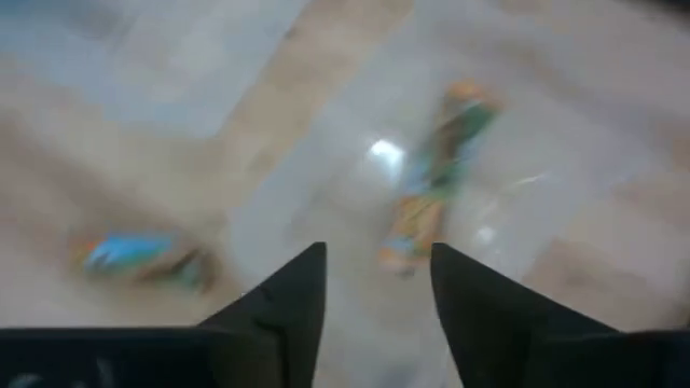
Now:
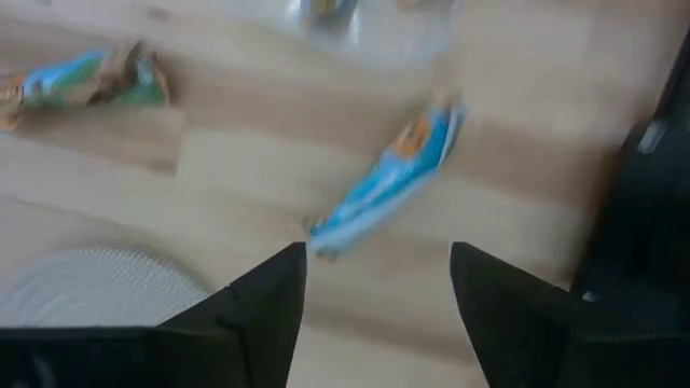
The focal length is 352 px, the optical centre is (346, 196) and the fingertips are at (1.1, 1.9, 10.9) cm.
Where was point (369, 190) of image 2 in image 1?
out of view
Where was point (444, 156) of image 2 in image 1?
out of view
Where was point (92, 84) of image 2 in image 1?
[148, 267]
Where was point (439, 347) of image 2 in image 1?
out of view
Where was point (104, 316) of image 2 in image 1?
out of view
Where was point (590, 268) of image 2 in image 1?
out of view
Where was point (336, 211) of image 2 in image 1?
out of view
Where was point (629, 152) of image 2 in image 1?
out of view
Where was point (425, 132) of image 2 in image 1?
out of view
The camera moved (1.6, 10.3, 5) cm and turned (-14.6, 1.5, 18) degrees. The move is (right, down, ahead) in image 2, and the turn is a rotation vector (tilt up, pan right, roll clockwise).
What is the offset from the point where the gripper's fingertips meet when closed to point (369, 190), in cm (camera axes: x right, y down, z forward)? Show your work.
Same point in image 1: out of view, so can't triangulate
Depth by eye ≈ 21.7 cm
Right of the camera = (x - centre x) * depth / focal length = (369 - 346) * 21.7 / 352 = 1.4 cm
Down from the camera = (y - centre y) * depth / focal length = (190 - 196) * 21.7 / 352 = -0.4 cm
From the fingertips = (right, down, depth) - fingertips = (1.4, -0.4, 21.7) - (1.1, 1.9, 10.9) = (0.3, -2.3, 10.8) cm
Between the fingers? no
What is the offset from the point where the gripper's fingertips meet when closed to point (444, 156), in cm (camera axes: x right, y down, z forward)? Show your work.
Same point in image 1: out of view, so can't triangulate
Depth by eye ≈ 21.2 cm
Right of the camera = (x - centre x) * depth / focal length = (444 - 346) * 21.2 / 352 = 5.9 cm
Down from the camera = (y - centre y) * depth / focal length = (156 - 196) * 21.2 / 352 = -2.4 cm
From the fingertips = (right, down, depth) - fingertips = (5.9, -2.4, 21.2) - (1.1, 1.9, 10.9) = (4.8, -4.3, 10.3) cm
Between the fingers? no
